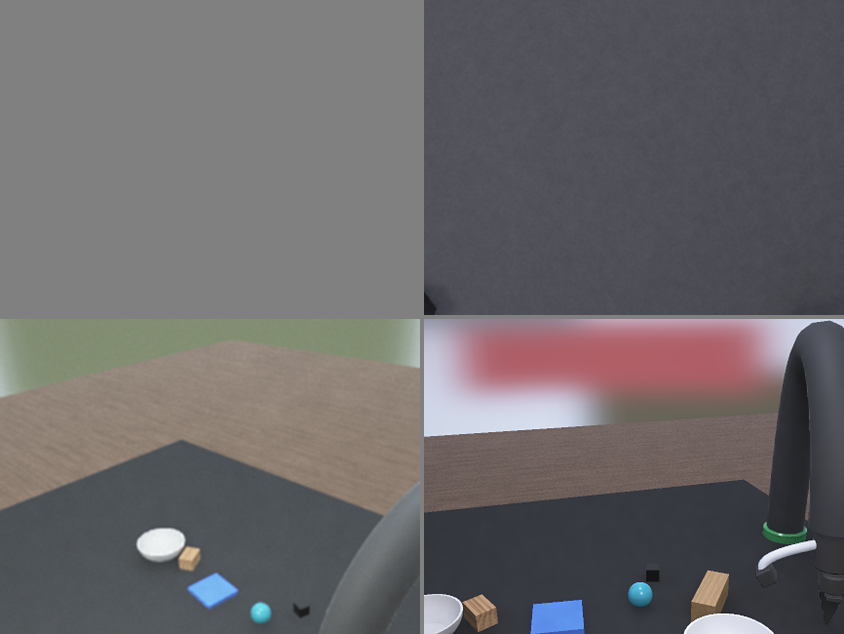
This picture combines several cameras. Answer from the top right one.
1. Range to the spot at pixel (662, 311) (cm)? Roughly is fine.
Approximately 11 cm.
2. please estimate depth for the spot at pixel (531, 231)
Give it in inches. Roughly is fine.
Approximately 4 in.
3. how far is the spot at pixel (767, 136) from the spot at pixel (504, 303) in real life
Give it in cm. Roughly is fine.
Approximately 6 cm.
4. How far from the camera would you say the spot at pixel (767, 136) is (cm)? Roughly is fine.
Approximately 9 cm.
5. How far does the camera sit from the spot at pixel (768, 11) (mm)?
Approximately 78 mm.
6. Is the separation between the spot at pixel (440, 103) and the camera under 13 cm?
Yep.
